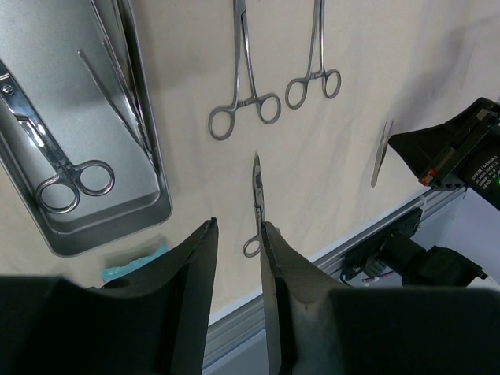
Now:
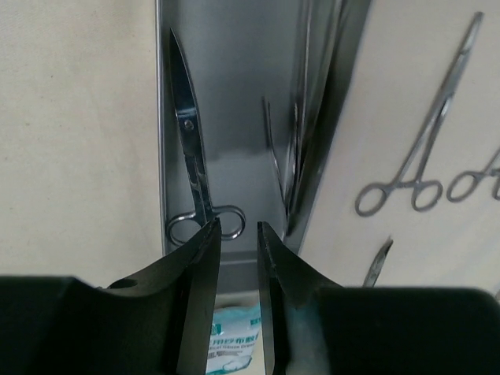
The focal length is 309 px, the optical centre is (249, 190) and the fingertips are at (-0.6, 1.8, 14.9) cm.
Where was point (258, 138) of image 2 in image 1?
[88, 88]
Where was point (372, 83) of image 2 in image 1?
[169, 17]
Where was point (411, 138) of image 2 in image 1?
[231, 59]
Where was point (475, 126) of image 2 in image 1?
[280, 38]
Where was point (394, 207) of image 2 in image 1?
[245, 125]
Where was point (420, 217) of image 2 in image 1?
[272, 128]
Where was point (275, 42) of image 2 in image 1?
out of view
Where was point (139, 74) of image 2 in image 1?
out of view
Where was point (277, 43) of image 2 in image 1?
out of view
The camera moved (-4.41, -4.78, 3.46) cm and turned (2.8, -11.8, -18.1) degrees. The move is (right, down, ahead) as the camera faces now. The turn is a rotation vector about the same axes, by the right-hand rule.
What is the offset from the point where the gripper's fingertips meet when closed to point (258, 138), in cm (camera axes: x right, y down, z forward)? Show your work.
In image 1: (88, 88)
Lens distortion: small
Corrected for the turn = (88, 88) rotated by (-2.8, 11.8, 18.1) degrees = (196, 79)
Parallax in x = 196 - 258 = -62 px
Pixels from centre = 196 - 249 = -53 px
Depth = (focal length · move right - pixels from centre · move ahead) / parallax = (309 · (-4.41) - (-53) · 3.46) / (-62) = (-1362.69 - (-183.38)) / (-62) = -1179.31 / (-62) = 19.0 cm
Right of the camera = (x - centre x) · depth / focal length = (258 - 249) · 19.0 / 309 = 0.6 cm
Down from the camera = (y - centre y) · depth / focal length = (138 - 190) · 19.0 / 309 = -3.2 cm
Offset = (right, down, depth) - fingertips = (0.6, -3.2, 19.0) - (-0.6, 1.8, 14.9) = (1.2, -5.0, 4.1) cm
Between the fingers? no
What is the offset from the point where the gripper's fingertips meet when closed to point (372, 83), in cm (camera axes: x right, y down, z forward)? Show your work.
In image 1: (169, 17)
Lens distortion: small
Corrected for the turn = (169, 17) rotated by (-2.8, 11.8, 18.1) degrees = (287, 33)
Parallax in x = 287 - 372 = -85 px
Pixels from centre = 287 - 249 = 38 px
Depth = (focal length · move right - pixels from centre · move ahead) / parallax = (309 · (-4.41) - 38 · 3.46) / (-85) = (-1362.69 - 131.48) / (-85) = -1494.17 / (-85) = 17.6 cm
Right of the camera = (x - centre x) · depth / focal length = (372 - 249) · 17.6 / 309 = 7.0 cm
Down from the camera = (y - centre y) · depth / focal length = (83 - 190) · 17.6 / 309 = -6.1 cm
Offset = (right, down, depth) - fingertips = (7.0, -6.1, 17.6) - (-0.6, 1.8, 14.9) = (7.6, -7.9, 2.7) cm
Between the fingers? no
